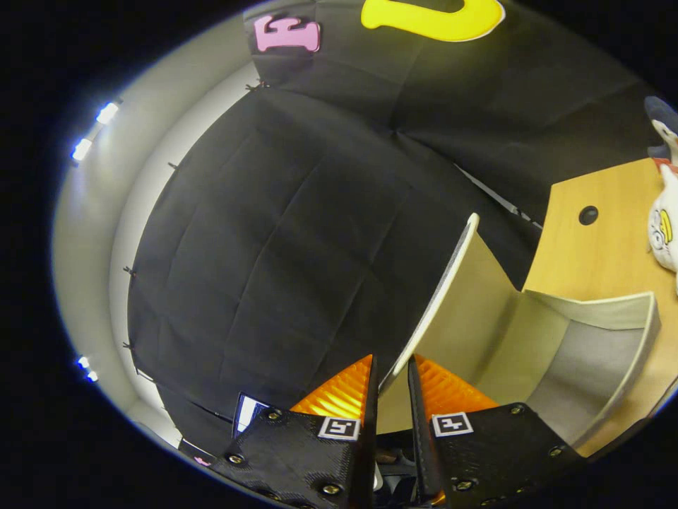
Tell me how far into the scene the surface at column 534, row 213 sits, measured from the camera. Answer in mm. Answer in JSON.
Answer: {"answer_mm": 728}
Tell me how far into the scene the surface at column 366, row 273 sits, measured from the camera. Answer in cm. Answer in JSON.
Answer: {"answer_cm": 85}
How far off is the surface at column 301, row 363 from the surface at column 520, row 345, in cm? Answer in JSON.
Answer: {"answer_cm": 80}
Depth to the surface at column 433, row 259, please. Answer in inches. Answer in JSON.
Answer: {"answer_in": 33}
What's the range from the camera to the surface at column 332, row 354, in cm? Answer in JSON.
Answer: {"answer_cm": 81}
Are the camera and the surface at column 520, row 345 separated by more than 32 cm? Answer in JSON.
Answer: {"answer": false}
